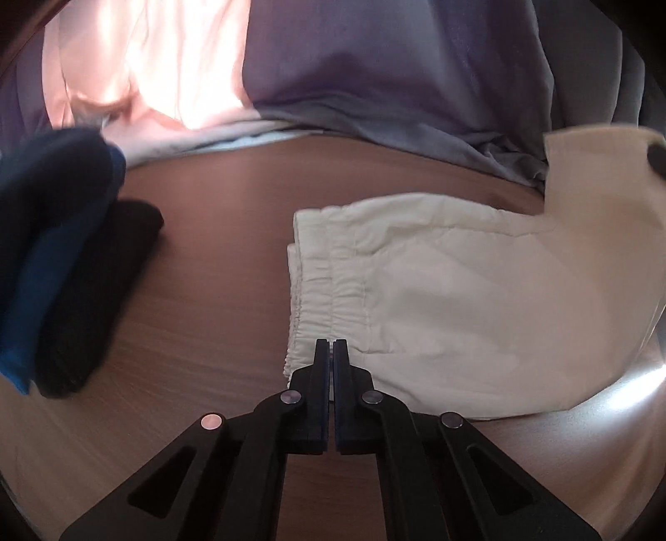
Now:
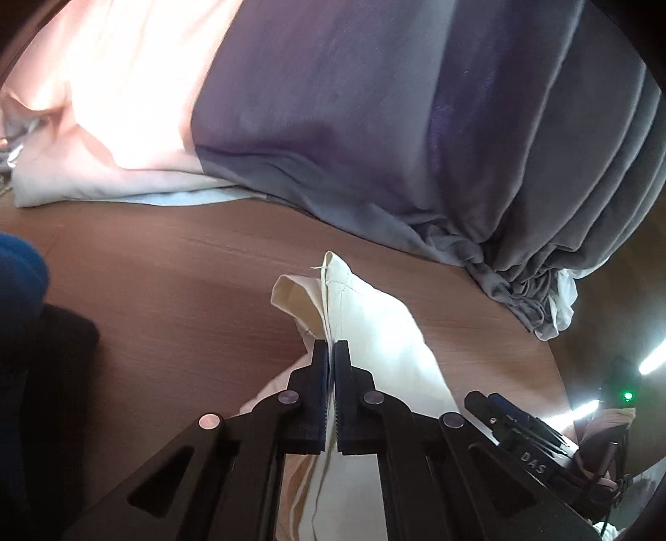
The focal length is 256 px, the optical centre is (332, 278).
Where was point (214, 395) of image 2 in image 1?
[251, 259]
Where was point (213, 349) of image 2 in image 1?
[260, 226]
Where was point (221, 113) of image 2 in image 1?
[265, 69]
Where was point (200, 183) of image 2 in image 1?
[261, 127]
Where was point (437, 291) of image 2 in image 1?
[505, 200]
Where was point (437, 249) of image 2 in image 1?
[499, 163]
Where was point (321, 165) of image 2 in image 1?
[364, 96]
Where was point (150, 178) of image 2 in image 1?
[217, 130]
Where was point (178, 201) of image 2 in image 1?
[243, 144]
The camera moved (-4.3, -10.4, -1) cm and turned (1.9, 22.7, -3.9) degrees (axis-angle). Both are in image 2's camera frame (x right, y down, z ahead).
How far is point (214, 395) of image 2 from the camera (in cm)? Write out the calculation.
Same point in image 1: (251, 259)
Lens distortion: too large to triangulate
Estimated depth ≈ 16.3 cm
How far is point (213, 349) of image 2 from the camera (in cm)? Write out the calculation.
Same point in image 1: (260, 226)
Lens distortion: too large to triangulate
Estimated depth ≈ 18.6 cm
